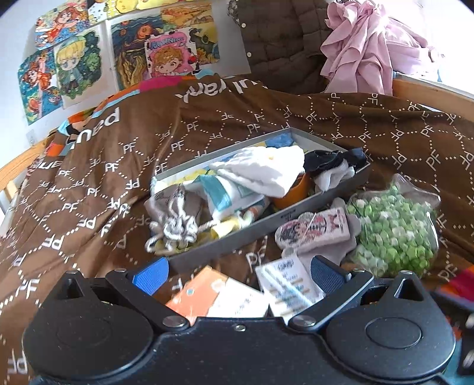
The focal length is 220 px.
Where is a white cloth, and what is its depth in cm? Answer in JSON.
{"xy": [269, 171], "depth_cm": 27.8}
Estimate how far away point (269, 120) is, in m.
0.570
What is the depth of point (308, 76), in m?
0.659
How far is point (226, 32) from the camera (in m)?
0.895
